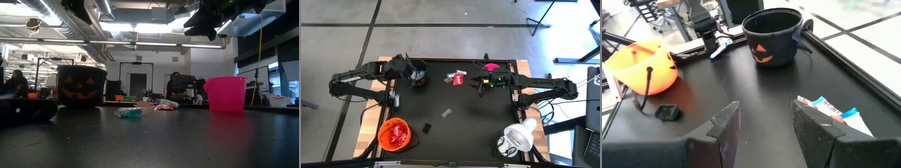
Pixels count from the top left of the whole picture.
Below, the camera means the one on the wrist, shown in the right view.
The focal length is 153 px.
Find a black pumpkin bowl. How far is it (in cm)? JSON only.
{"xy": [774, 34], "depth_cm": 38.4}
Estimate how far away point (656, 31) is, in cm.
317.2
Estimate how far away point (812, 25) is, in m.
0.63
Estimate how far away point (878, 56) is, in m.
1.56
